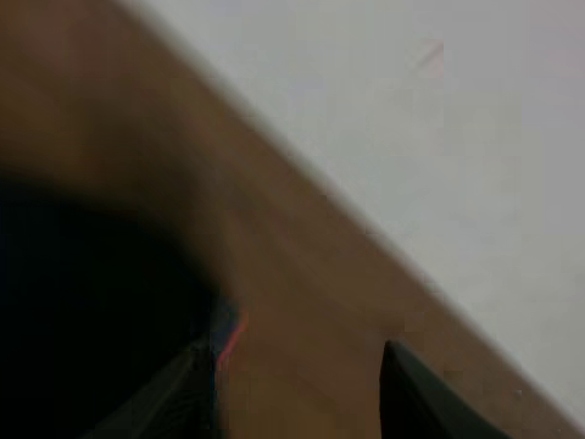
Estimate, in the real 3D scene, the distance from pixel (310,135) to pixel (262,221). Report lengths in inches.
4.3
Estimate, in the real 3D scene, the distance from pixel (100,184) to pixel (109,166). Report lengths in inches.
0.7
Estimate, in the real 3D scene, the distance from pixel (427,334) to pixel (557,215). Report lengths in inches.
7.1
